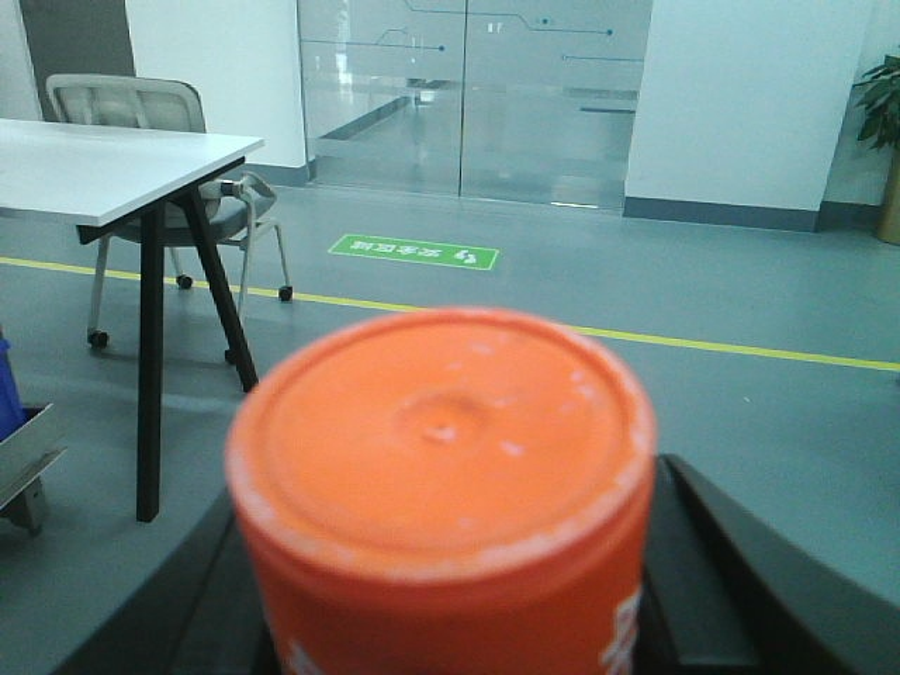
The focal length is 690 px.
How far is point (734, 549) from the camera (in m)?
0.079
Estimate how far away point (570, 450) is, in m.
0.074
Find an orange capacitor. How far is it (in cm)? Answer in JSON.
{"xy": [439, 423], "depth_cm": 7.7}
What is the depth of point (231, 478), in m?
0.071
